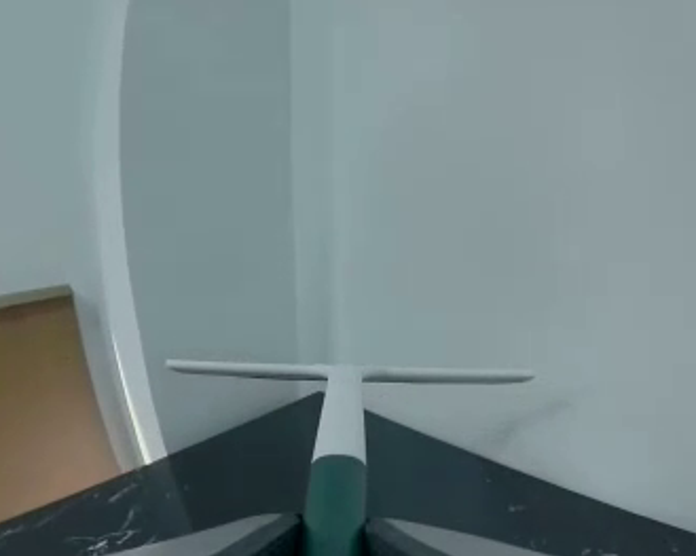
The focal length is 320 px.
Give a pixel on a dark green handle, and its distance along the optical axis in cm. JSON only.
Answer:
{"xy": [333, 542], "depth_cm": 7.8}

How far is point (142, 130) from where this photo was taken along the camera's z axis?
259 millimetres

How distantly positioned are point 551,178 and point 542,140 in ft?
0.080

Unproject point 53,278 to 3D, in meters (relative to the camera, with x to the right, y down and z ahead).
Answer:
(-0.517, -0.030, 0.457)

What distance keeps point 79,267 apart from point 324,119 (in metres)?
0.461

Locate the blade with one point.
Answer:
(352, 379)

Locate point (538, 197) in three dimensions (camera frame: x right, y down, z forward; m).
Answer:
(0.117, -0.055, 0.187)

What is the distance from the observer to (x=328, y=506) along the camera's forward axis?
8.6 cm

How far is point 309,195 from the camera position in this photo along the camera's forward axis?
0.333 meters

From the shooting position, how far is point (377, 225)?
279 millimetres

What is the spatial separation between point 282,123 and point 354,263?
0.598ft

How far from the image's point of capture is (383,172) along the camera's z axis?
0.875ft

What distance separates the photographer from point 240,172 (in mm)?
328

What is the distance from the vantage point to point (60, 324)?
455mm

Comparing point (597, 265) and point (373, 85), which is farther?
point (373, 85)

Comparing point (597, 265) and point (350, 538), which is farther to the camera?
point (597, 265)

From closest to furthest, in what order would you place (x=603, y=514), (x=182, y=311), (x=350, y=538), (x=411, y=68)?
(x=350, y=538) → (x=603, y=514) → (x=411, y=68) → (x=182, y=311)

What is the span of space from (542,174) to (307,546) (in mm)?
228

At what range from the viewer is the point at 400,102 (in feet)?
0.809
